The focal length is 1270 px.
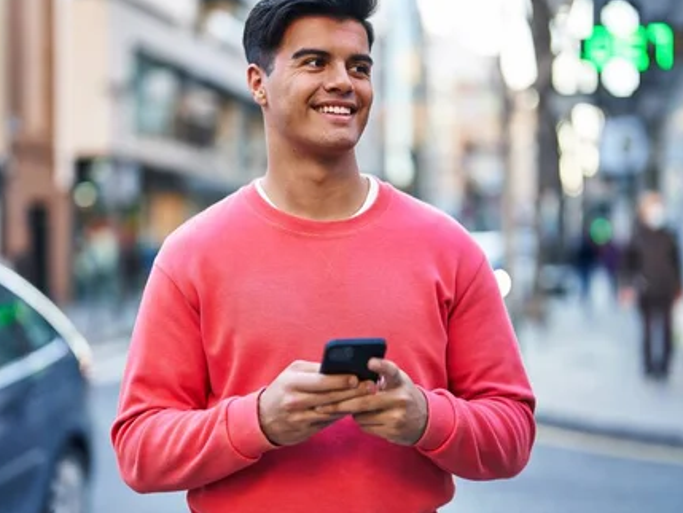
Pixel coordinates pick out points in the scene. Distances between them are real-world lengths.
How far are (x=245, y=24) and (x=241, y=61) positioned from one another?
42.0 metres

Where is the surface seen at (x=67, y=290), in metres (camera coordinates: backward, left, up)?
(-31.36, 6.80, -0.85)

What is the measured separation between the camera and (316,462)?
2105 mm

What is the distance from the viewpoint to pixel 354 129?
2172 mm

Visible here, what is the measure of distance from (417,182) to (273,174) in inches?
2731

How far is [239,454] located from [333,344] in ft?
0.99

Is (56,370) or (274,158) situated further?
(56,370)

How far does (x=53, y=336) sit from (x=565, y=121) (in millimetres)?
26434

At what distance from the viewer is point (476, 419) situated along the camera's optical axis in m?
2.13

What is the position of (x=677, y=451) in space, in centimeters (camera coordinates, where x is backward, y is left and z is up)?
(-1003, -263, -153)

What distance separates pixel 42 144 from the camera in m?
31.3

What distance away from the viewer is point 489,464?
2.18 metres

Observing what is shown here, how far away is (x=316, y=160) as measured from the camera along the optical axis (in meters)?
2.21

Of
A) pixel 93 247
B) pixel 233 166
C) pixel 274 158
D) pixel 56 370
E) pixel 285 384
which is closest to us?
pixel 285 384

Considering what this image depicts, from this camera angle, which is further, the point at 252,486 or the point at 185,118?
the point at 185,118

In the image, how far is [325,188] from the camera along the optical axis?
7.24 ft

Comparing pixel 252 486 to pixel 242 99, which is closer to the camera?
pixel 252 486

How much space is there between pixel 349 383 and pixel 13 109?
29951 mm

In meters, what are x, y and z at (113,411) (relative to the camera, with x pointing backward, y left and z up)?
(-12.16, 2.19, -1.49)

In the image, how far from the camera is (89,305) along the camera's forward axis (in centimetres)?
2922

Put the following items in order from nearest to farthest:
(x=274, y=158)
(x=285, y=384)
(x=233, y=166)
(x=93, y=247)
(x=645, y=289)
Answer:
(x=285, y=384) → (x=274, y=158) → (x=645, y=289) → (x=93, y=247) → (x=233, y=166)

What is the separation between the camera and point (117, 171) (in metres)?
27.4

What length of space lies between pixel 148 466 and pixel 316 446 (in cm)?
28
